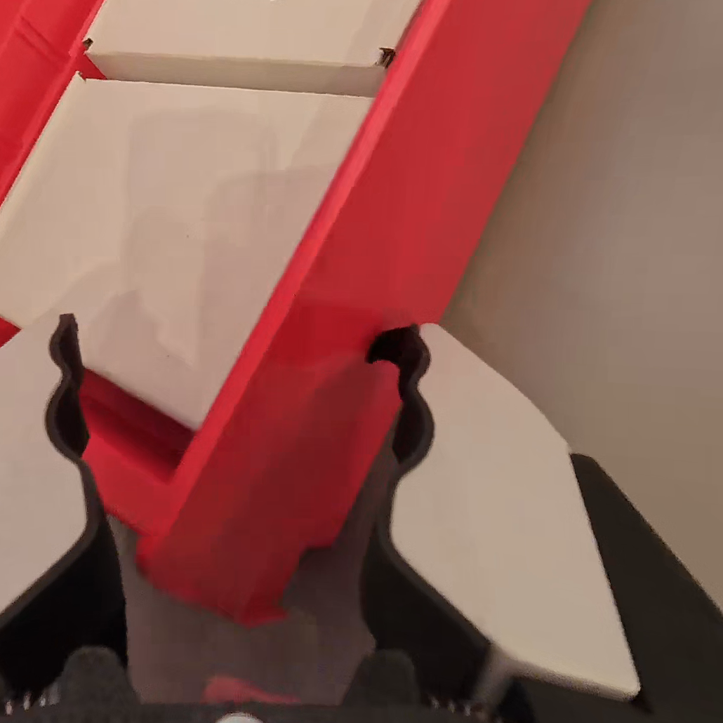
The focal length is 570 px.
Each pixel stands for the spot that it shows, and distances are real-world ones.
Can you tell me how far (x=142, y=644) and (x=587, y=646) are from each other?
0.572 ft

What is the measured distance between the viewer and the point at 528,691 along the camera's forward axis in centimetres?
6.3

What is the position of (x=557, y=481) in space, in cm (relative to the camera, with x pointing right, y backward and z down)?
(2.7, -9.1, 1.7)

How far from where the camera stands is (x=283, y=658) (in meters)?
0.175

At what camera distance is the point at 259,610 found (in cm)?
15.3

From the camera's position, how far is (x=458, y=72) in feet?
0.439

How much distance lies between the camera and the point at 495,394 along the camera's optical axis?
4.23 inches

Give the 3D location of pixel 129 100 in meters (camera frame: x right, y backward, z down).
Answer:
(-0.094, -0.211, -0.104)

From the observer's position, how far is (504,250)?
0.644 feet

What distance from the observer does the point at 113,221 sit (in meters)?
0.193

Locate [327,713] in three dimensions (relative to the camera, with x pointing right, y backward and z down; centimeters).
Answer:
(-0.4, -5.2, 3.2)

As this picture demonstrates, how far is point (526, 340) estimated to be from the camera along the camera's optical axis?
0.606ft

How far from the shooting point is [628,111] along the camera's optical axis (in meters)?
0.198
